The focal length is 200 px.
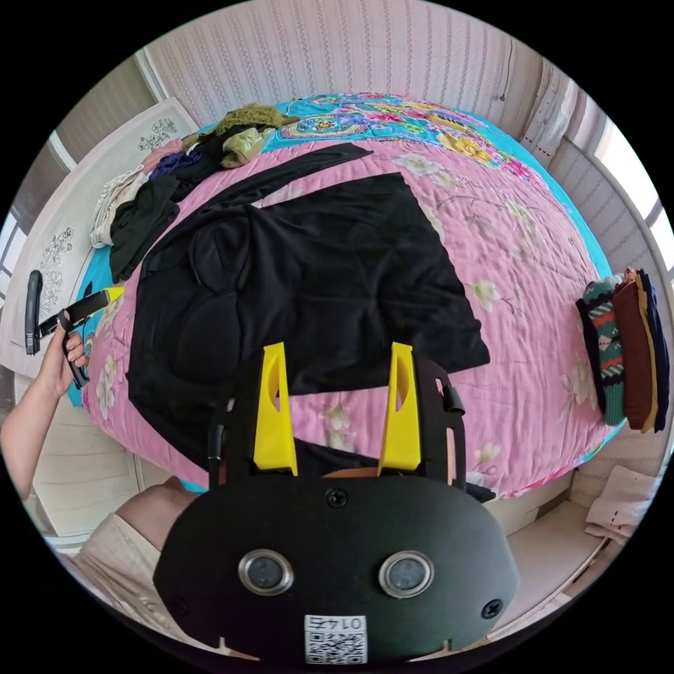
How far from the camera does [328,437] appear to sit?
0.279 meters

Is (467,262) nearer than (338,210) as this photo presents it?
Yes

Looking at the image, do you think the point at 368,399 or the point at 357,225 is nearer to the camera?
the point at 368,399

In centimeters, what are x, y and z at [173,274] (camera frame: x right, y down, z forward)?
(-40.6, -16.6, 36.2)

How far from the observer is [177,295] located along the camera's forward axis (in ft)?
1.122

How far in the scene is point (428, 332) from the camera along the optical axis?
0.937 feet

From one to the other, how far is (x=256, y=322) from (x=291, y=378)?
12.0cm

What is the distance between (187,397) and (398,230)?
1.651ft

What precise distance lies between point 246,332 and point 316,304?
0.422 feet

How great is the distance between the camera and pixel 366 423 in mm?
278

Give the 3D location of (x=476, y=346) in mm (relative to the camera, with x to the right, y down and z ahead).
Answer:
(222, 6, 269)

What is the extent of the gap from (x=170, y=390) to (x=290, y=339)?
0.813 feet

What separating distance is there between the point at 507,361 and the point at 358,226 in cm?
38.9

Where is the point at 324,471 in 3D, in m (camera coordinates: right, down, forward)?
(-0.021, 0.188, 0.250)

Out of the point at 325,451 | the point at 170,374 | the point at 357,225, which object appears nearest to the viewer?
the point at 325,451

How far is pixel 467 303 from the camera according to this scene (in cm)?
29.6

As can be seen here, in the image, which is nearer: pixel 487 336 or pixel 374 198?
pixel 487 336

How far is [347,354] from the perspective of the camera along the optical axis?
0.296 metres

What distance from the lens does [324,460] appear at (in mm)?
253

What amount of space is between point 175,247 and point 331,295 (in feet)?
1.493

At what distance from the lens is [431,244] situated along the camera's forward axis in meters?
0.335

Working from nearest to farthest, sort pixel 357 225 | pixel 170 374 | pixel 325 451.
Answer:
1. pixel 325 451
2. pixel 170 374
3. pixel 357 225

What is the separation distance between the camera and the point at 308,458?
0.838ft
